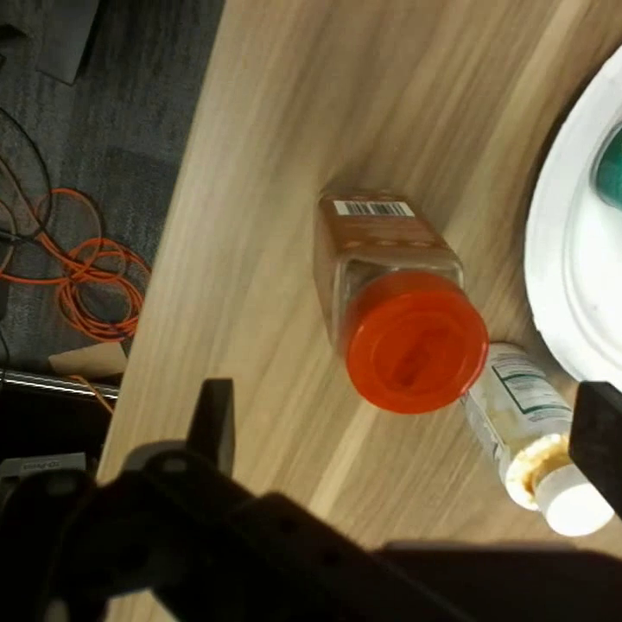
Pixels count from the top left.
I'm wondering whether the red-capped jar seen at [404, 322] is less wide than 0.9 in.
No
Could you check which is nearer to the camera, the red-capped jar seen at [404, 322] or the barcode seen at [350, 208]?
That would be the red-capped jar.
